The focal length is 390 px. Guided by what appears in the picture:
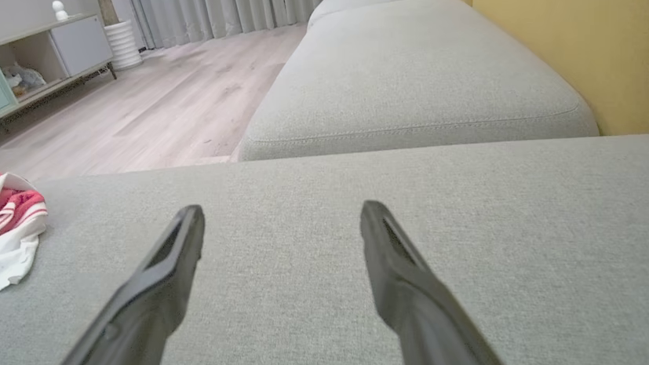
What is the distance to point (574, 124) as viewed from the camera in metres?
0.597

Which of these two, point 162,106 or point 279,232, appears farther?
point 162,106

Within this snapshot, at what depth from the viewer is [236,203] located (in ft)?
1.297

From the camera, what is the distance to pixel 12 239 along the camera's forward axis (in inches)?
14.58

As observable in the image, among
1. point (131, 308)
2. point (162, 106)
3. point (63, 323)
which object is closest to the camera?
point (131, 308)

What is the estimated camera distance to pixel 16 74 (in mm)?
2263

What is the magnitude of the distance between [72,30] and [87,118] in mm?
854

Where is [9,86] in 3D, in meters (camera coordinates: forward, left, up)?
(1.998, 1.799, 0.551)

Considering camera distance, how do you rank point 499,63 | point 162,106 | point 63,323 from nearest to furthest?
point 63,323
point 499,63
point 162,106

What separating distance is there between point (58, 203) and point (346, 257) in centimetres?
40.1

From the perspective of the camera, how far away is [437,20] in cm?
108.0

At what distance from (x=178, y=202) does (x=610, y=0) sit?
66.6 cm

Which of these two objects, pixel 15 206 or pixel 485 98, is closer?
pixel 15 206

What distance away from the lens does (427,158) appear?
0.437 m

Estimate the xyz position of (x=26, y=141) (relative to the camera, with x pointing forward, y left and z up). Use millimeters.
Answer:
(1967, 1659, 229)

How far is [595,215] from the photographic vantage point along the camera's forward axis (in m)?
0.315

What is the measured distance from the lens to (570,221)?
31.2cm

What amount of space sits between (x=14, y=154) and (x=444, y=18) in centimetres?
209.7

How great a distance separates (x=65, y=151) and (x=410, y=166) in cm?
188.6

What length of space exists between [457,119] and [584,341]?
423mm

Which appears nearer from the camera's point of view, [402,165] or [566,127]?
[402,165]

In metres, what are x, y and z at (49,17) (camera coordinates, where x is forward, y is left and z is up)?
(2.668, 2.058, 1.246)

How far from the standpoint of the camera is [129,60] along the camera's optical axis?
3.229 metres
